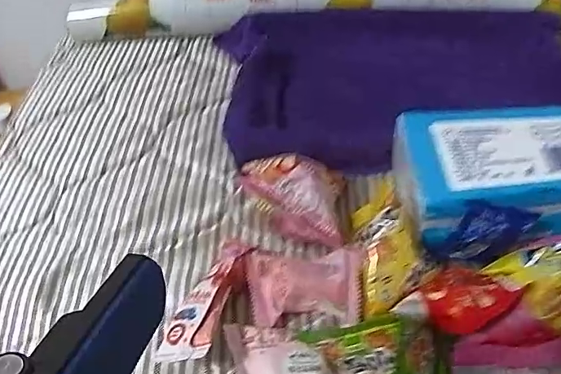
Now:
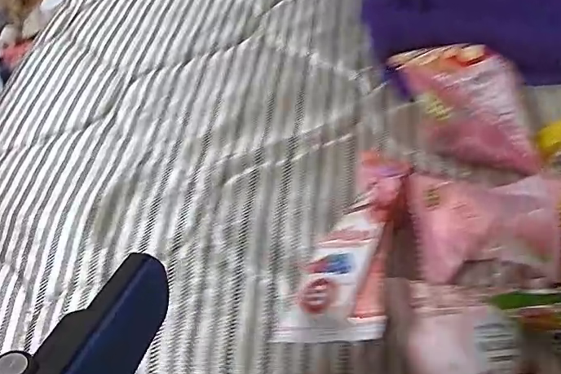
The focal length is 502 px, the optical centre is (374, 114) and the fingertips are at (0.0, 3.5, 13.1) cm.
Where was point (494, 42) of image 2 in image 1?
[323, 147]
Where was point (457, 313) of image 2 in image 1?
[274, 346]
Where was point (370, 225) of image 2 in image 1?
[212, 288]
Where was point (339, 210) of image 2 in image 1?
[205, 279]
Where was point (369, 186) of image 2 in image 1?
[216, 262]
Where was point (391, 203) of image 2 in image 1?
[228, 273]
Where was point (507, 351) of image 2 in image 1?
[311, 372]
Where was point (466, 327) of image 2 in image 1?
[280, 356]
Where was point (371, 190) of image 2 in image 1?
[216, 265]
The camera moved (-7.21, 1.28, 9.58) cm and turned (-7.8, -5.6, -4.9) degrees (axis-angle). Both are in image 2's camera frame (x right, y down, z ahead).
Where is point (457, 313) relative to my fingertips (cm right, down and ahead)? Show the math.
Match in image 1: (274, 346)
Lens distortion: too large to triangulate
Depth ≈ 18.3 cm
Right of the camera ≈ 3.2 cm
Down from the camera ≈ 7.7 cm
From the fingertips = (right, down, depth) − fingertips = (3.2, 7.7, 18.3) − (0.0, 3.5, 13.1) = (3.2, 4.2, 5.2) cm
Would closing now pinch that exact spot? no
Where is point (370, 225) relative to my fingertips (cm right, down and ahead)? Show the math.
Match in image 1: (212, 288)
Lens distortion: too large to triangulate
Depth ≈ 19.2 cm
Right of the camera = (x − centre x) × depth ÷ focal length = (370 − 374) × 19.2 ÷ 502 = -0.2 cm
Down from the camera = (y − centre y) × depth ÷ focal length = (225 − 114) × 19.2 ÷ 502 = 4.2 cm
From the fingertips = (right, down, depth) − fingertips = (-0.2, 4.2, 19.2) − (0.0, 3.5, 13.1) = (-0.2, 0.7, 6.1) cm
Would closing now pinch that exact spot? no
